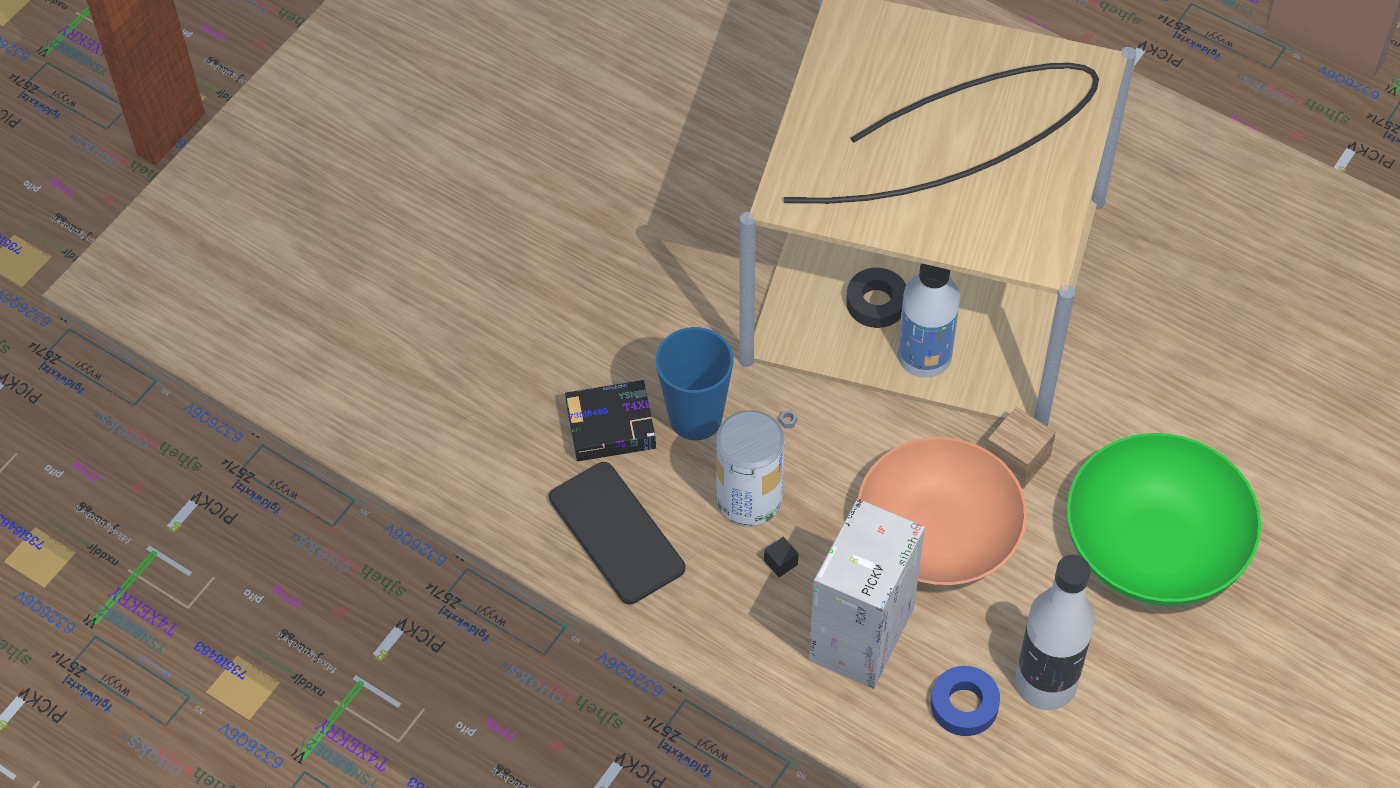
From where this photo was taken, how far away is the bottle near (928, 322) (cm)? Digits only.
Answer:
253
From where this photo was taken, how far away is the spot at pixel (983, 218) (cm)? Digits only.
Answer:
242
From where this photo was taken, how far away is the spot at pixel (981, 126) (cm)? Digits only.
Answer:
248
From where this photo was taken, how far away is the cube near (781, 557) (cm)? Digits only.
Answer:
249
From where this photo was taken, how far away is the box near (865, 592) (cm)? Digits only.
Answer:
230
